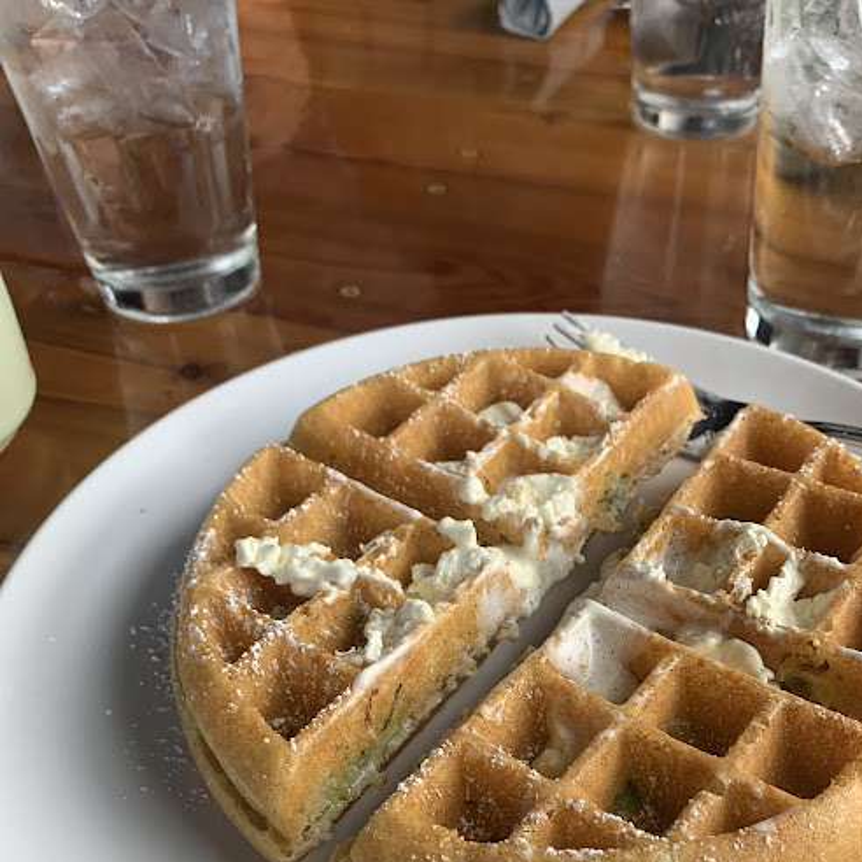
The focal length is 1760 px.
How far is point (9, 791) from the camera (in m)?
0.361
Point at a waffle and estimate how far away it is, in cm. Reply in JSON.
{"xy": [691, 733], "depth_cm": 37.7}
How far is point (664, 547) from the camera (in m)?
0.408
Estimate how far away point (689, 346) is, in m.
0.473
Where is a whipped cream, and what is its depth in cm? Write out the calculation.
Position in the image: (303, 566)
Edges: (237, 551), (400, 587)
Span in pixels = √((400 - 237)² + (587 - 551)²) = 167 px
Actual span ≈ 3.7 cm
Depth = focal length × actual span / span in pixels = 1760 × 3.7 / 167 = 39.0 cm
